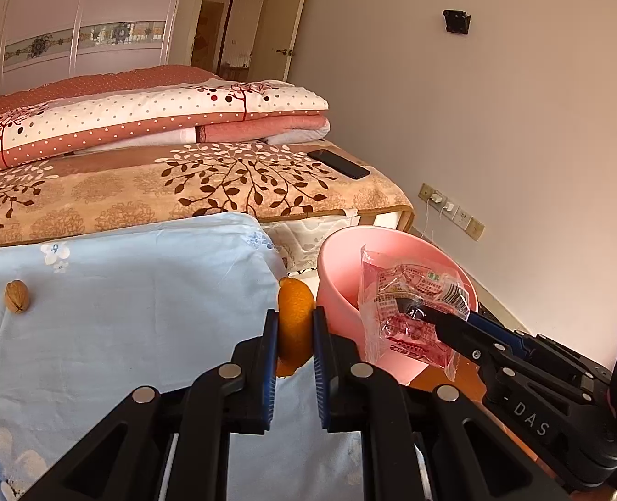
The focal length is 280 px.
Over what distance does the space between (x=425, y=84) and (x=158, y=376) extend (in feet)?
5.469

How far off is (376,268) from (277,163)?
48.4 centimetres

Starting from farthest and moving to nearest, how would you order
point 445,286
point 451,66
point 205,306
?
point 451,66
point 205,306
point 445,286

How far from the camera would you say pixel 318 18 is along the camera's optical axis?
181.9cm

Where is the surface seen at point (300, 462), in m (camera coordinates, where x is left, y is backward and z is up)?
(0.004, -0.171, -0.161)

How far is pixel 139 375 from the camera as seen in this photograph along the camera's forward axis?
196 mm

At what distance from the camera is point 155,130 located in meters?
0.520

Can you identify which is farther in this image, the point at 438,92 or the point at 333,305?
the point at 438,92

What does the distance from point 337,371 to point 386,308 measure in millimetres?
87

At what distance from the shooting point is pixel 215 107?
55.9 centimetres

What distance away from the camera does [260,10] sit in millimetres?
2530

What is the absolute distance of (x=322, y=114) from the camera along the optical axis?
74.5cm

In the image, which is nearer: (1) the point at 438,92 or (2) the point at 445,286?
(2) the point at 445,286

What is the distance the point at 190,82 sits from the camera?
1.072 m

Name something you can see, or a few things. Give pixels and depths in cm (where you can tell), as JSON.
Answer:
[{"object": "plastic wrapper", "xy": [412, 308], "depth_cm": 15.8}, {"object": "blue cloth", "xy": [109, 308], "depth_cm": 23.8}, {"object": "orange peel", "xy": [294, 317], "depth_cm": 11.0}, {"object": "pink bin", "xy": [339, 281]}]

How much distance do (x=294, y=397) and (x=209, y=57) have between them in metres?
3.678

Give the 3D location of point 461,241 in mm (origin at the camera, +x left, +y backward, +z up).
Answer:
(-781, -1293, 42)

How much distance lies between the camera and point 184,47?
2153 millimetres
